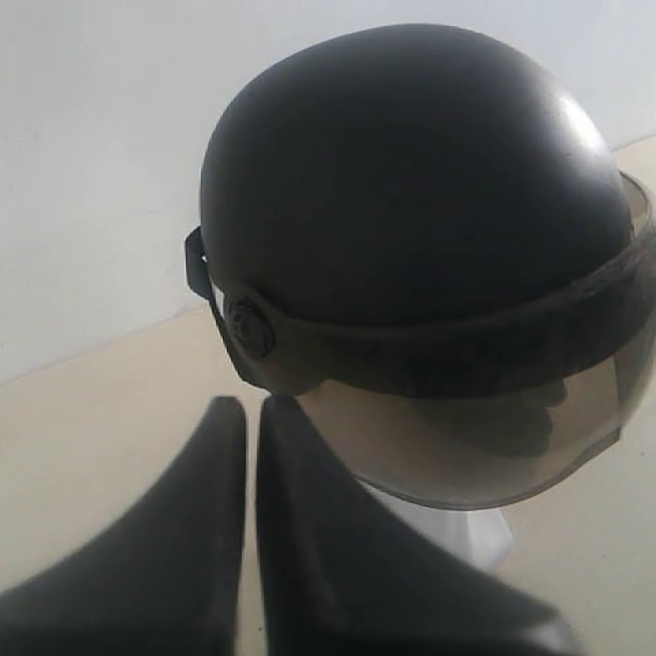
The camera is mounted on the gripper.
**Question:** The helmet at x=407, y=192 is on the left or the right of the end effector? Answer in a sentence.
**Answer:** Relative to the end effector, the helmet at x=407, y=192 falls on the right.

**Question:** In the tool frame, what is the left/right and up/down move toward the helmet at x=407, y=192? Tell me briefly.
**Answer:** Shift 5.2 cm right and 2.4 cm up.

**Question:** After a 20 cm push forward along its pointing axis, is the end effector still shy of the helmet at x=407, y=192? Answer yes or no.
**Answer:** no

